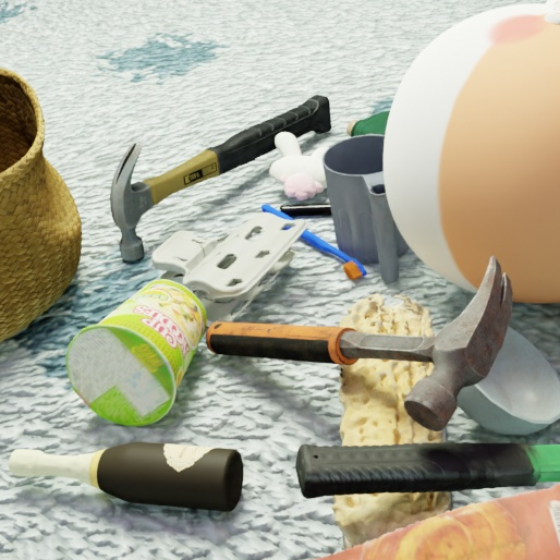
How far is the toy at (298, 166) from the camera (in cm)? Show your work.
Edges: (294, 135), (294, 199)
Actual span across the line of sight ≈ 7.3 cm
Span in the image = 199 - 135 = 64 px
Focal length ≈ 1000 px
Distance from the camera = focal length × actual span / span in the image = 1000 × 7.3 / 64 = 114.1 cm
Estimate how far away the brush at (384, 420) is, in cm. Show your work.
Edges: (371, 294), (395, 529)
Actual span across the line of sight ≈ 18.0 cm
Span in the image = √((395 - 371)² + (529 - 294)²) = 236 px
Distance from the camera = focal length × actual span / span in the image = 1000 × 18.0 / 236 = 76.3 cm
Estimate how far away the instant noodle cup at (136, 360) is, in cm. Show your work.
Edges: (79, 397), (204, 309)
Actual span across the line of sight ≈ 13.1 cm
Span in the image = √((204 - 79)² + (397 - 309)²) = 153 px
Distance from the camera = focal length × actual span / span in the image = 1000 × 13.1 / 153 = 85.6 cm
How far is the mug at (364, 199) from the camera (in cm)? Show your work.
Edges: (355, 136), (387, 283)
Actual span across the line of sight ≈ 14.7 cm
Span in the image = √((387 - 355)² + (283 - 136)²) = 150 px
Distance from the camera = focal length × actual span / span in the image = 1000 × 14.7 / 150 = 98.0 cm
